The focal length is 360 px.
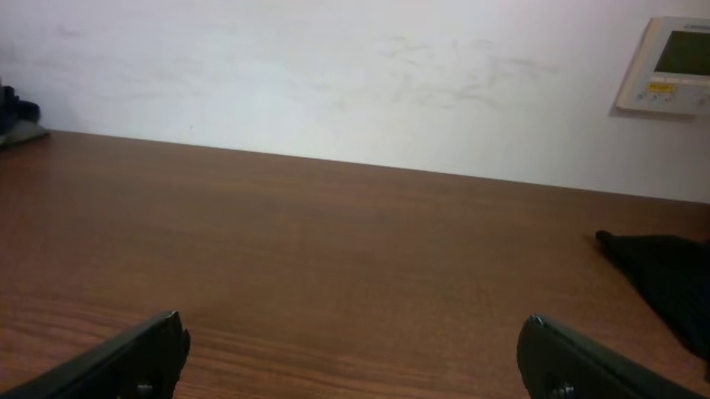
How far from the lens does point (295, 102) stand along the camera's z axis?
594 mm

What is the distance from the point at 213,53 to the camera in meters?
0.573

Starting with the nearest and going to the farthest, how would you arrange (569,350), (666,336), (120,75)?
(569,350) < (666,336) < (120,75)

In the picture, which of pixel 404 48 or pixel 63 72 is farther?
pixel 63 72

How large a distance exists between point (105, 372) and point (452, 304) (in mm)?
326

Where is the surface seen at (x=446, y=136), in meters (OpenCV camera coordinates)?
(0.157, -0.102, 0.595)

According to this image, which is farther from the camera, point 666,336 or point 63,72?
point 63,72

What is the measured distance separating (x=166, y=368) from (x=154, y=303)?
0.276m

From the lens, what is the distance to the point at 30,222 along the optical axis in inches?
16.36

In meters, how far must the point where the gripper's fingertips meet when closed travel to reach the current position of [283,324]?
0.238

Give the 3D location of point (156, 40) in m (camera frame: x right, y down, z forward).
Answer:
(-0.312, -0.253, 0.572)

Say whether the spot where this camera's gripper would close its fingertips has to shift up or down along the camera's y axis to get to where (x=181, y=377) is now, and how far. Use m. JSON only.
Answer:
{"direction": "down", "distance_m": 0.097}

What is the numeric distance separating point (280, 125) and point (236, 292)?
0.347 metres

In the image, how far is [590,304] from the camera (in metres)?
0.363

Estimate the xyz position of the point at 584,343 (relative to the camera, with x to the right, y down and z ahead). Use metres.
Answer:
(0.048, 0.030, 0.073)

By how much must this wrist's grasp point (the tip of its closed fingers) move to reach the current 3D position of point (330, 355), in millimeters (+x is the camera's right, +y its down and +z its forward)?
(-17, 92, 194)

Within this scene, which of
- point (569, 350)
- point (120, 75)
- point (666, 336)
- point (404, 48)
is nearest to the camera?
point (569, 350)

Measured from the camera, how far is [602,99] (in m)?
0.543

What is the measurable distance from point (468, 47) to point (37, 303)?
59.0 centimetres

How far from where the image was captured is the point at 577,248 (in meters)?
0.450

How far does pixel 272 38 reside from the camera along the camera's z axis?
55.3cm

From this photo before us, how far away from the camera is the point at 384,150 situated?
24.24 inches

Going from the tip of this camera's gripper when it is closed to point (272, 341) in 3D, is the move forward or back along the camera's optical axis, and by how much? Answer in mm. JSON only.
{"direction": "forward", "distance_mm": 201}

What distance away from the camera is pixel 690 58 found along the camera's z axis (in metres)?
0.499

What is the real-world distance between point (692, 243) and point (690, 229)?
0.075 metres

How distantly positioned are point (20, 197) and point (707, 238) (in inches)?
36.40

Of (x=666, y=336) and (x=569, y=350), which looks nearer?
(x=569, y=350)
